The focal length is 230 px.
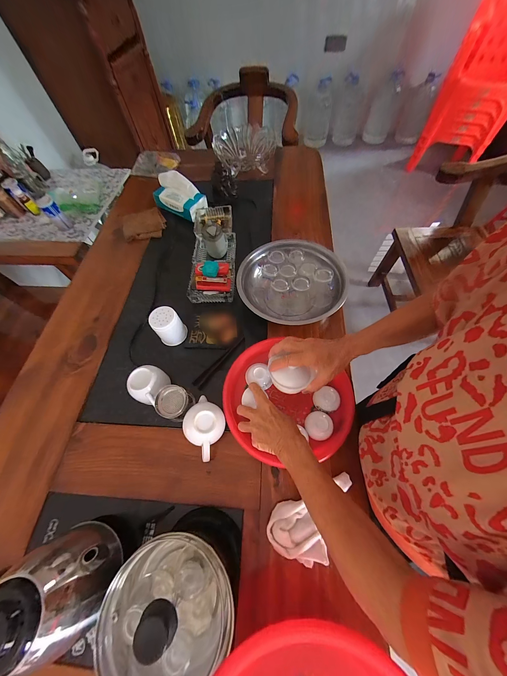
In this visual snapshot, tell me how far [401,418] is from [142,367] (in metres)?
0.46

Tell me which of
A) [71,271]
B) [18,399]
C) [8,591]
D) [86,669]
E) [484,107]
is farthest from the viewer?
[484,107]

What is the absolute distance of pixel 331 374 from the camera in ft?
1.25

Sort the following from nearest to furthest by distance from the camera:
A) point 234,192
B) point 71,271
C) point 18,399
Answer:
point 18,399 < point 234,192 < point 71,271

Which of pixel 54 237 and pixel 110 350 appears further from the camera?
pixel 54 237

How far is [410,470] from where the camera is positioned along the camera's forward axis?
26.3cm

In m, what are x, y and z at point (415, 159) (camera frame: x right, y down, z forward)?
(1.366, -1.506, 1.915)

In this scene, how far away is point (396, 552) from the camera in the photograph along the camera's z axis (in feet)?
0.72

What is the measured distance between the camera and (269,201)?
0.90m

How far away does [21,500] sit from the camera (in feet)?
1.40

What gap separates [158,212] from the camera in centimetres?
76.7

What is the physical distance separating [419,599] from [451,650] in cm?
2.6

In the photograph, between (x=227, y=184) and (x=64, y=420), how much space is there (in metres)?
0.83

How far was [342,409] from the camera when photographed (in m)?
0.44

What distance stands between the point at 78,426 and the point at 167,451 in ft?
0.68

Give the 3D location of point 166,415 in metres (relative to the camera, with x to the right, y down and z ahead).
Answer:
(-0.167, 0.148, 0.433)

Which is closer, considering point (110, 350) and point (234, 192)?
point (110, 350)

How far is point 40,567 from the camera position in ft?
0.97

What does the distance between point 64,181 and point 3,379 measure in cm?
104.3

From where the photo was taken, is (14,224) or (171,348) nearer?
(171,348)

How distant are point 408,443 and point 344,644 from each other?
0.799ft

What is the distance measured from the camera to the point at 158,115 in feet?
5.38

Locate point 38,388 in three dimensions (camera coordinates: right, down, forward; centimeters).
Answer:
(-49.4, 11.7, 52.2)
